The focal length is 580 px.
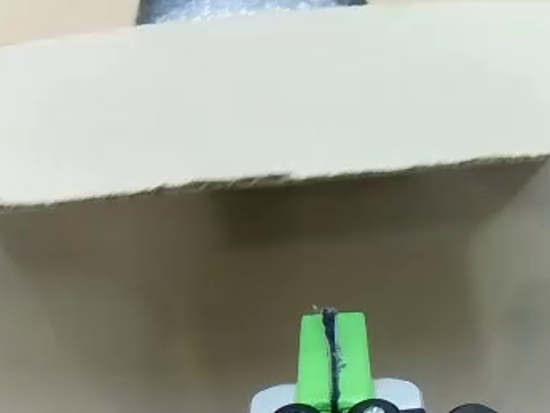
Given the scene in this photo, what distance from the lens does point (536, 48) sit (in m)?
0.201

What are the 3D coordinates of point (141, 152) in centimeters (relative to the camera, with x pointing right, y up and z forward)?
(-3.8, 1.5, 16.2)

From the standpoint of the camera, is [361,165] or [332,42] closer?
[361,165]

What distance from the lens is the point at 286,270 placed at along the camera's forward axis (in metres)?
0.287

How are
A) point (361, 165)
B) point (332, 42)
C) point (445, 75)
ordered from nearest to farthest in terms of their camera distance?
point (361, 165) → point (445, 75) → point (332, 42)

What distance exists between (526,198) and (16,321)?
285 mm

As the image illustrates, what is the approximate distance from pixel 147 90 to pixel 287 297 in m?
0.131

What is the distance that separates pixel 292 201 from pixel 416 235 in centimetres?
7.0

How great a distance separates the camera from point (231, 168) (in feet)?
0.501

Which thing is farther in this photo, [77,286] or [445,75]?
[77,286]

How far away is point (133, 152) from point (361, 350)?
8.5 cm

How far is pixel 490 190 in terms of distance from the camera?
0.312 meters

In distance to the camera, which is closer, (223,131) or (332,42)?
(223,131)

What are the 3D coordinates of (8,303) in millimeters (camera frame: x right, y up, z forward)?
(-141, -52, 280)

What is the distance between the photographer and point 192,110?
17.7 cm

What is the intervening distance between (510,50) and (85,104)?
0.511 ft

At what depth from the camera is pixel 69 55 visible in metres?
0.218

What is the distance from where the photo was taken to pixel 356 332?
0.430ft

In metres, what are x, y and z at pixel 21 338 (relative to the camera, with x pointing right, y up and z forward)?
(-0.128, -0.068, 0.268)

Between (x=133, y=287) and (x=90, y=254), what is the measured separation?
0.034 metres

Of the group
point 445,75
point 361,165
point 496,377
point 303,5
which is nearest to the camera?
point 361,165

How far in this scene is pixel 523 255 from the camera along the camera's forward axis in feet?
0.929

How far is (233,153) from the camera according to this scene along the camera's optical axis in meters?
0.158
